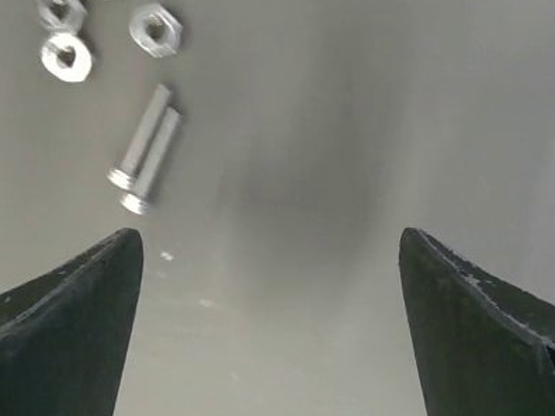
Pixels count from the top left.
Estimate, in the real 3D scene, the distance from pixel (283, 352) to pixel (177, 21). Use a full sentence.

Between pixel (283, 352) and pixel (177, 21), the distance is 11.6 cm.

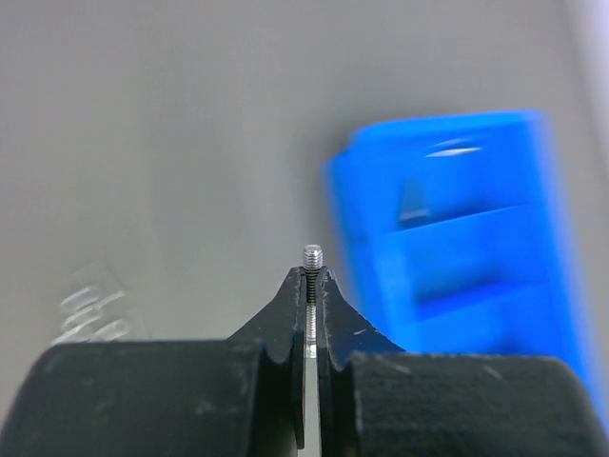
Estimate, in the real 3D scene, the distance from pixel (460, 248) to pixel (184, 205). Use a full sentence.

Between pixel (460, 248) and pixel (184, 205), the distance is 30.9 cm.

